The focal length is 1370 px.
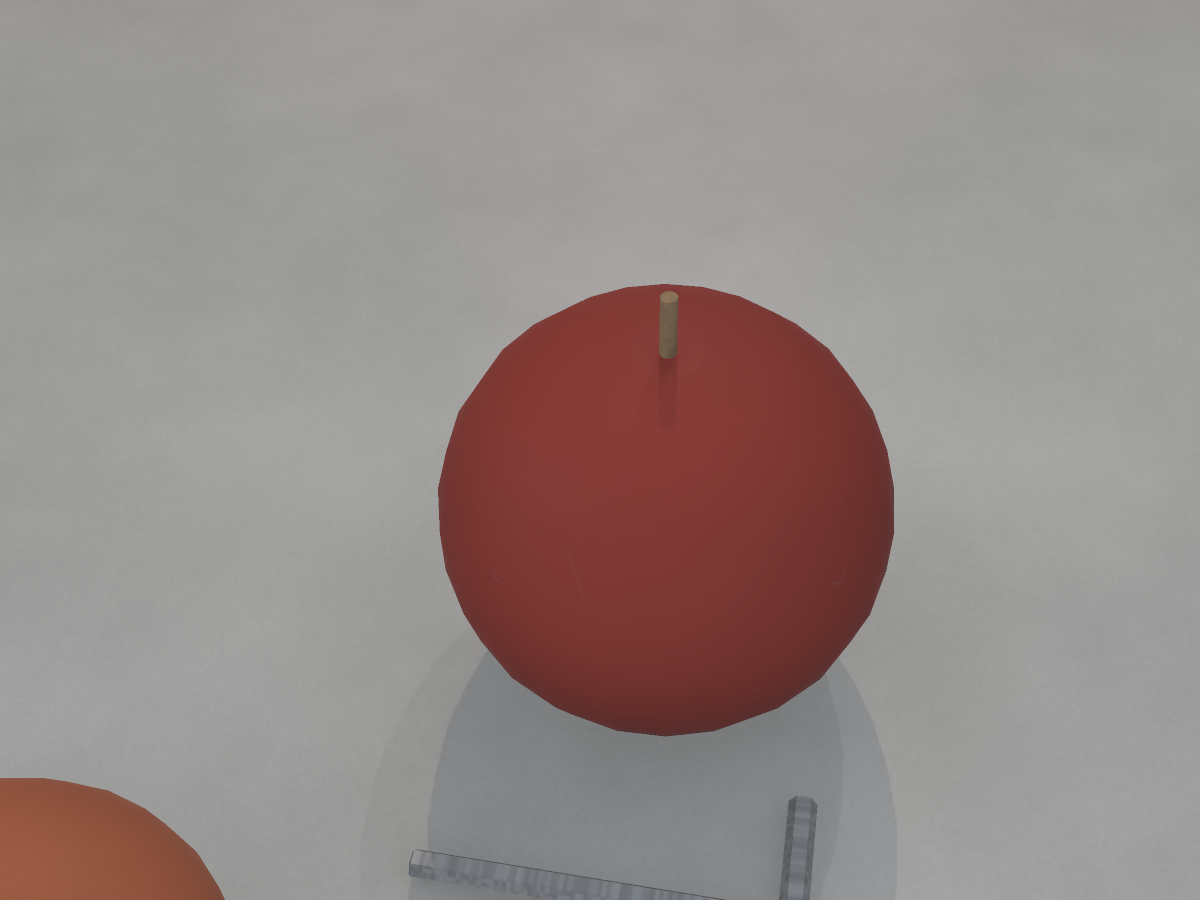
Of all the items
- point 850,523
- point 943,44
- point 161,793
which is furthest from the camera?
point 943,44

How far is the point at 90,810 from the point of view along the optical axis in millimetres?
166

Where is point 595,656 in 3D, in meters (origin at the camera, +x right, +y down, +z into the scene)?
(-0.001, 0.029, 0.190)

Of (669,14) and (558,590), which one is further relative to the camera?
(669,14)

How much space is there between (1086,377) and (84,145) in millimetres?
250

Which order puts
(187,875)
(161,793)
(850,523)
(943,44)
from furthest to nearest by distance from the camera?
1. (943,44)
2. (161,793)
3. (850,523)
4. (187,875)

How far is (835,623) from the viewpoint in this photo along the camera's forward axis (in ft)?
0.643

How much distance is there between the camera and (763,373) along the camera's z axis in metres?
0.193

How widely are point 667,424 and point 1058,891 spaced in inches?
3.71

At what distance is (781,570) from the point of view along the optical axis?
0.611ft

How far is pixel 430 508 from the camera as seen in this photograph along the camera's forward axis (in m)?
0.263

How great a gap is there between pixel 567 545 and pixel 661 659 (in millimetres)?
21

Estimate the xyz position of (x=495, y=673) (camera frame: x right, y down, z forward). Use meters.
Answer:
(-0.018, 0.038, 0.236)

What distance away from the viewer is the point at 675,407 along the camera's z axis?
0.617 feet

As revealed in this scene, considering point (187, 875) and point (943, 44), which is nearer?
point (187, 875)

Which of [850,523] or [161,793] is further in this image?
[161,793]

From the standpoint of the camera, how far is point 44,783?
0.559ft

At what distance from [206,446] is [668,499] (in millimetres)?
128

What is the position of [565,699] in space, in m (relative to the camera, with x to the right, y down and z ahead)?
(-0.005, 0.037, 0.202)

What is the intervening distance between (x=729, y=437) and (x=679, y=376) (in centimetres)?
1.2

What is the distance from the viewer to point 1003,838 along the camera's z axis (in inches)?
8.38

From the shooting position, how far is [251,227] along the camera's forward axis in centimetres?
32.6

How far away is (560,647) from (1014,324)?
0.496ft
